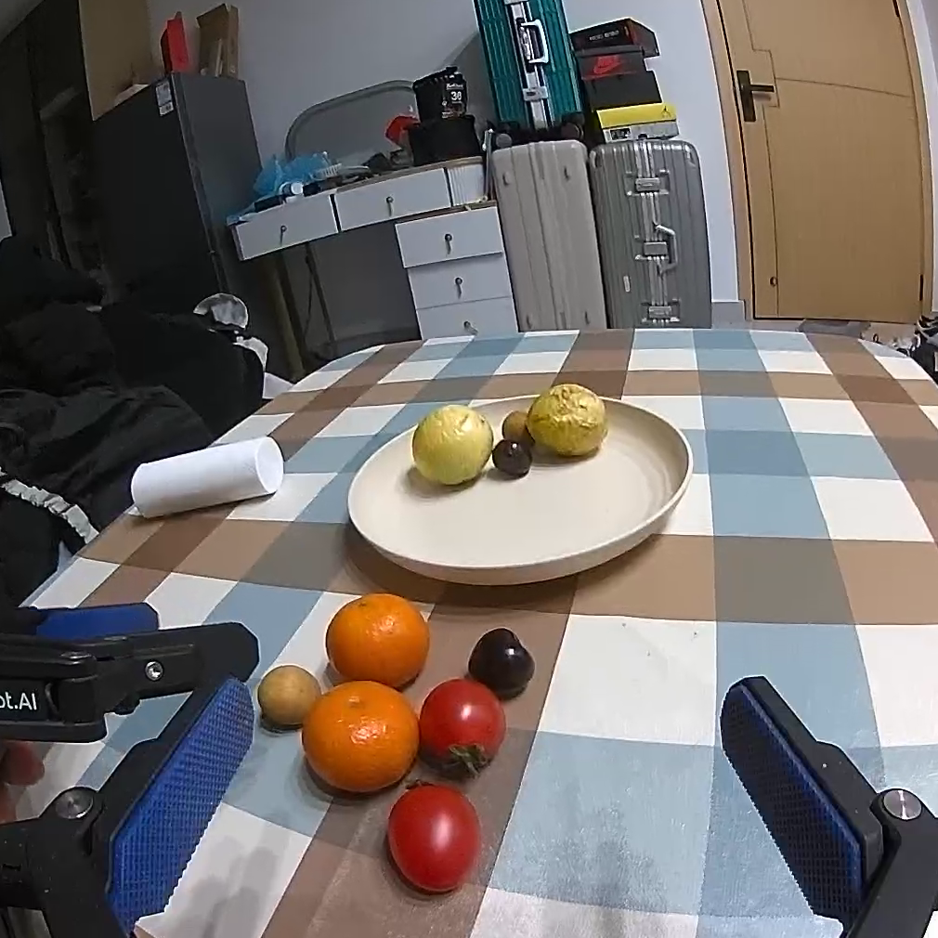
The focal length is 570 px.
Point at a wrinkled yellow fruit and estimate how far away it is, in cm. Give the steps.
Position in the image: (566, 417)
Endpoints: (534, 402), (604, 437)
Size in the image = sqrt((604 - 534)^2 + (437 - 402)^2) = 78 px
Actual size ≈ 4.9 cm
Distance = focal length * actual size / size in the image = 570 * 4.9 / 78 = 35.8 cm
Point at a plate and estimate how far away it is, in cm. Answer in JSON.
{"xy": [577, 514], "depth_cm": 31.3}
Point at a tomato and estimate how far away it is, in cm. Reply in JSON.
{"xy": [432, 824], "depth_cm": 15.1}
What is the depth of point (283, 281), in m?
2.086
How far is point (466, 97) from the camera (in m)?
1.483
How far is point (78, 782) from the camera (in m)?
0.198
